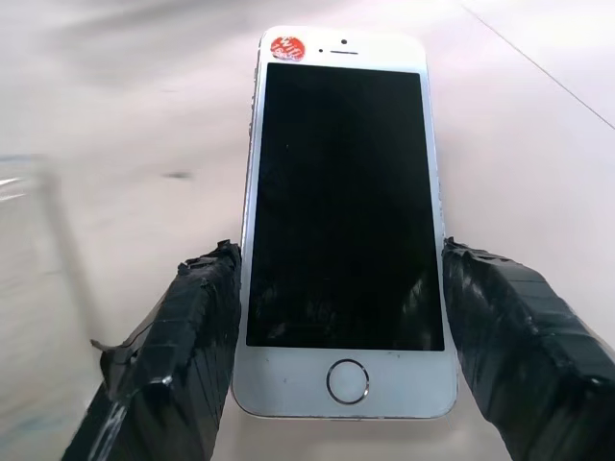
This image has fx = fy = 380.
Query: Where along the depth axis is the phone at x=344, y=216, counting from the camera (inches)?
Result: 4.2 in
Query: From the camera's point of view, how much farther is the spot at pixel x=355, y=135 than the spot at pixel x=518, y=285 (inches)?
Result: 1.9 in
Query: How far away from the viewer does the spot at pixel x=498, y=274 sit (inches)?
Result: 2.9 in
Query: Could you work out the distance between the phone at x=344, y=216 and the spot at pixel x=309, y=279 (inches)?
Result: 0.8 in
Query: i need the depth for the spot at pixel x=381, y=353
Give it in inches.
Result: 3.6 in
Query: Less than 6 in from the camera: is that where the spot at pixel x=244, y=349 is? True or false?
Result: True
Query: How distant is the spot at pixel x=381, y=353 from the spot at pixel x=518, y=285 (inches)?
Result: 1.5 in
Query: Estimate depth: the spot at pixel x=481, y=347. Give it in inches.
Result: 3.0 in
